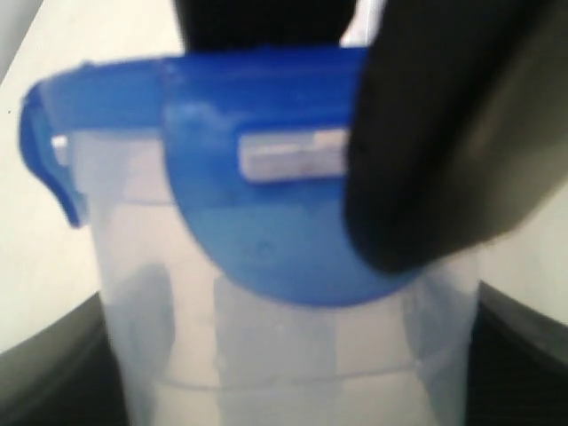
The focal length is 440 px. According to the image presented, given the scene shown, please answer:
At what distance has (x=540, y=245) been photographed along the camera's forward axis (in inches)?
8.47

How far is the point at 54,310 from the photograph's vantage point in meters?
0.293

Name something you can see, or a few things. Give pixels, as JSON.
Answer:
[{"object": "lid", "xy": [258, 223]}, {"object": "container", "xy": [293, 356]}]

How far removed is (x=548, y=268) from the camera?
0.210 m

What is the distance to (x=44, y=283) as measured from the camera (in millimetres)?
306

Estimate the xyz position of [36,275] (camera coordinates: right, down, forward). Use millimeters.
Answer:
(-173, 58, 312)

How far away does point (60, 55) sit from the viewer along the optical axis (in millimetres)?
418

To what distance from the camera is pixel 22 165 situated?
0.371 m

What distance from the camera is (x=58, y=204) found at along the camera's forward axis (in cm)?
33.6

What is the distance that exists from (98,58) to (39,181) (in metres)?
0.124

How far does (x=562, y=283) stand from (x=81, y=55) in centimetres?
41.2

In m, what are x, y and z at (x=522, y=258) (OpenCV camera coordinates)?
(0.117, 0.032, 0.215)

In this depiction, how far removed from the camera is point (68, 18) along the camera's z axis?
0.441 m
